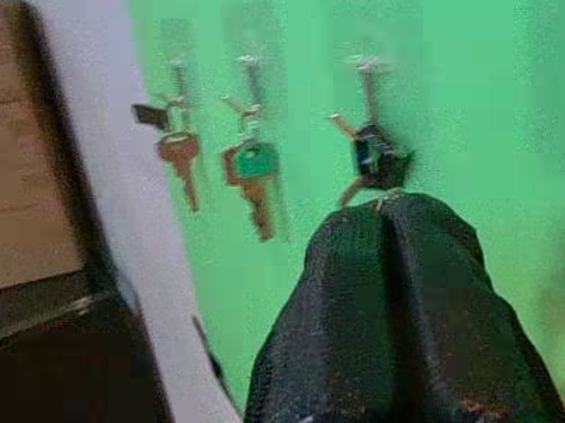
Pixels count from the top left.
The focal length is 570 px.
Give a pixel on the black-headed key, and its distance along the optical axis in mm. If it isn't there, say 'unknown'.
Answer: (374, 153), 172 millimeters
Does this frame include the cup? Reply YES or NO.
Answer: NO
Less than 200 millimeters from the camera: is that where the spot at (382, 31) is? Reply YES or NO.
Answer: YES
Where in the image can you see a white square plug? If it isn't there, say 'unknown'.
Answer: unknown
